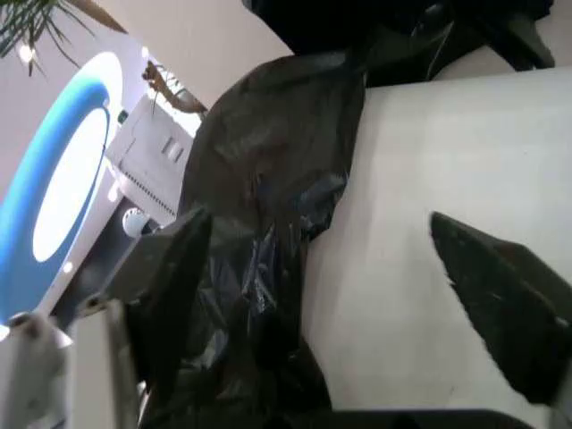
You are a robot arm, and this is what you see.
Comparing the spot at 519,25 and the spot at 231,78, the more distant object is the spot at 231,78.
Between the spot at 270,37 and the spot at 231,78, the distance is 6 in.
The range from the camera to the spot at 270,37 is 19 in.
The spot at 268,53 sits 20 in from the camera.
